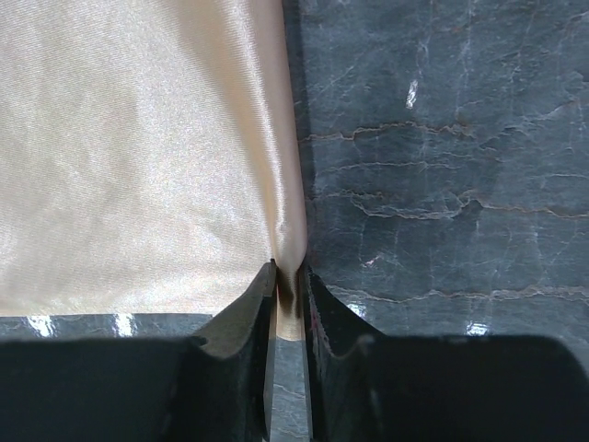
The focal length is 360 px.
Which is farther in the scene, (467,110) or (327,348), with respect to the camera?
(467,110)

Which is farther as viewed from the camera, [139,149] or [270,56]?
[139,149]

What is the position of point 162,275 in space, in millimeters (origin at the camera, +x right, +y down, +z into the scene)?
(-61, 25, 168)

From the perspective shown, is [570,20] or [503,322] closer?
[570,20]

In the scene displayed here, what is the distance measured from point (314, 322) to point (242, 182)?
0.231 ft

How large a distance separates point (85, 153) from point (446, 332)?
17.0 cm

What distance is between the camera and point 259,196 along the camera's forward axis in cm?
14.3

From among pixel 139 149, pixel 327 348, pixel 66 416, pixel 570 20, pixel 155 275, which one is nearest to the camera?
pixel 66 416

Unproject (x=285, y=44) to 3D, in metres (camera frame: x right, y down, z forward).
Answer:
(-0.002, -0.057, 0.114)

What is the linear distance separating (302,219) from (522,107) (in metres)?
0.082

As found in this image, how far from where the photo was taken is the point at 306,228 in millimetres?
144

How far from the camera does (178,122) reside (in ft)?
0.438

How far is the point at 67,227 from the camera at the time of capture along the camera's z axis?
0.163m

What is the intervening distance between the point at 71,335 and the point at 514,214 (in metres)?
0.225

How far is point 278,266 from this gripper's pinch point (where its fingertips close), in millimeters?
7

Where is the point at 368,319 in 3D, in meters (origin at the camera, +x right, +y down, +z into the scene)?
(0.034, 0.043, 0.159)

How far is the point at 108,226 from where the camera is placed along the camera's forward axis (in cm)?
16.0

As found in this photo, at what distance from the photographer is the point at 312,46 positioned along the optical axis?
113 mm

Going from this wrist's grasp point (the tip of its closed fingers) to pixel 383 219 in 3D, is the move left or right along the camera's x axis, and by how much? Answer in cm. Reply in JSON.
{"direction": "right", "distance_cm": 3.6}

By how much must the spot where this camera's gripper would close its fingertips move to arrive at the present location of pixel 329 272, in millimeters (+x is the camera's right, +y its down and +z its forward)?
(17, 0, 2)

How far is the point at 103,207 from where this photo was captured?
15.6 centimetres

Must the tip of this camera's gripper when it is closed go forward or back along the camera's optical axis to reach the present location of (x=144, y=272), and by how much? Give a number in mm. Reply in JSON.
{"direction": "forward", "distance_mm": 20}

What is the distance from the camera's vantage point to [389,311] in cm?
15.5

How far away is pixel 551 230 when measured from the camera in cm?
12.8

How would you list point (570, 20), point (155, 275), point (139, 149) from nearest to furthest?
point (570, 20)
point (139, 149)
point (155, 275)

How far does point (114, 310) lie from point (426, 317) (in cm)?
15.2

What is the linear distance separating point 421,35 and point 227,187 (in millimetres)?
85
